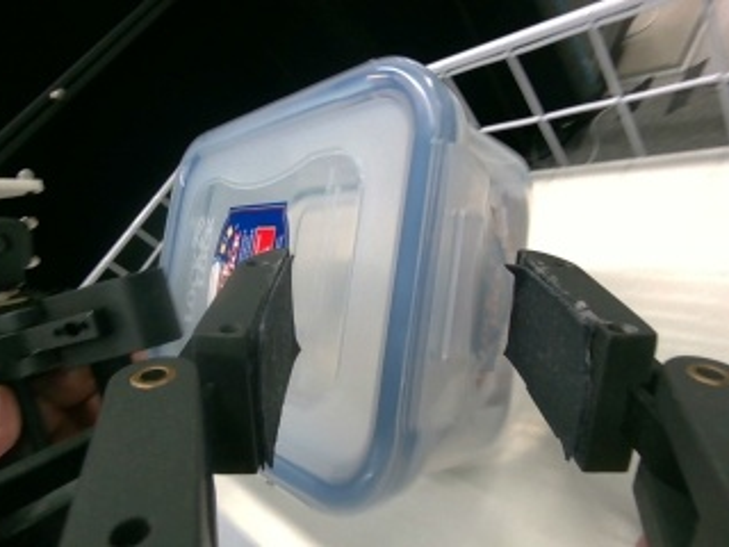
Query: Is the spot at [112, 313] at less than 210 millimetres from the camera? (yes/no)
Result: yes
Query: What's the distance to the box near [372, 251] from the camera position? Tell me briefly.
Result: Looks like 102 millimetres.
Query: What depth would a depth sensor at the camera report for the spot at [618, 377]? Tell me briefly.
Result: Looks like 75 millimetres.
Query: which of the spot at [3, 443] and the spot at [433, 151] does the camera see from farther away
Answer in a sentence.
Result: That would be the spot at [3, 443].
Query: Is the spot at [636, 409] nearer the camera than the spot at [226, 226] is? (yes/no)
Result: yes
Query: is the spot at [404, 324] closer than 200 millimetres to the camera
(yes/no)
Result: yes
